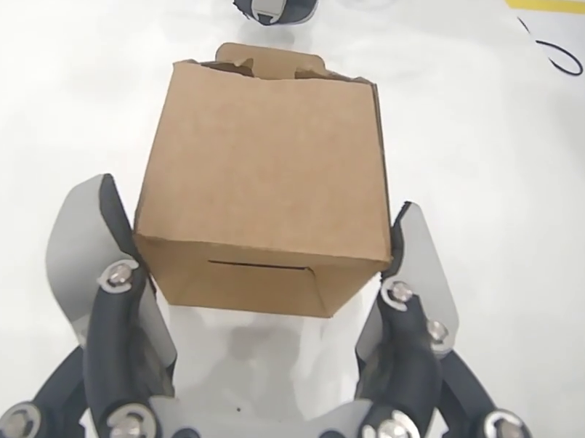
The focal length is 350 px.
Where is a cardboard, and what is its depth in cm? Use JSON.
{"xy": [263, 208], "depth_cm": 10.2}
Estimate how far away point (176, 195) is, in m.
0.10
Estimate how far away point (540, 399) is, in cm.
15.8
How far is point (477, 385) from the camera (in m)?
0.08
